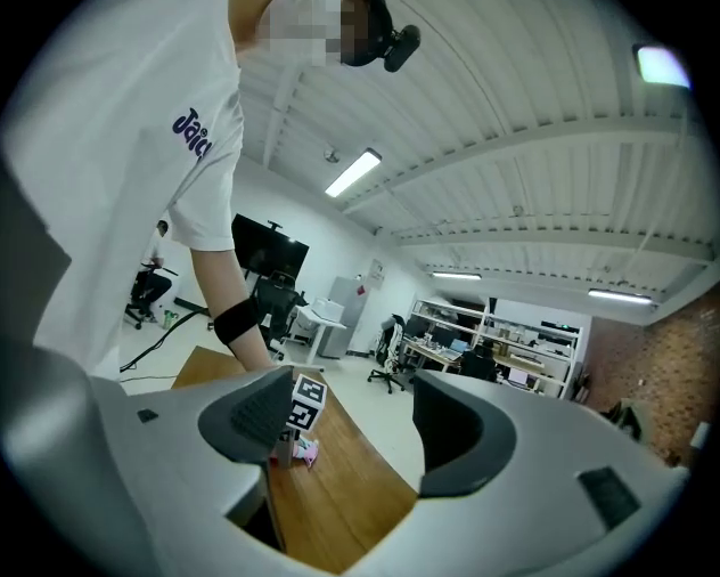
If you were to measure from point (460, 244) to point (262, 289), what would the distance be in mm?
3245

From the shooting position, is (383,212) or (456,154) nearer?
(456,154)

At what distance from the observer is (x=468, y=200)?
1981mm

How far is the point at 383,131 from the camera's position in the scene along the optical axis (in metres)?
1.502

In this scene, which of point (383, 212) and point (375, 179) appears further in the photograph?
point (383, 212)

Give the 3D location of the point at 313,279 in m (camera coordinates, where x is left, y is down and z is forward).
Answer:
(0.893, -0.165, 3.246)

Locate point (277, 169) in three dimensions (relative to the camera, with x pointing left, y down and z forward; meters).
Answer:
(1.531, -2.226, 2.625)

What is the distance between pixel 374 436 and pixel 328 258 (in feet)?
9.676

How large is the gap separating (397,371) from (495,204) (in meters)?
2.905

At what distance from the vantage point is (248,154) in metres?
2.263

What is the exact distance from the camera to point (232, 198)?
2.302m

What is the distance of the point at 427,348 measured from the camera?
3.089 metres

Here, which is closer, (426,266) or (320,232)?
(320,232)

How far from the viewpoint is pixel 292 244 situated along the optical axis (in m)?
2.633

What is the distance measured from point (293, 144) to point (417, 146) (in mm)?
1814

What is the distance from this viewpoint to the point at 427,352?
9.643ft

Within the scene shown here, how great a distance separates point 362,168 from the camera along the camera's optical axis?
1654 mm

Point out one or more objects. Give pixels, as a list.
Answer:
- bottle (302,452)
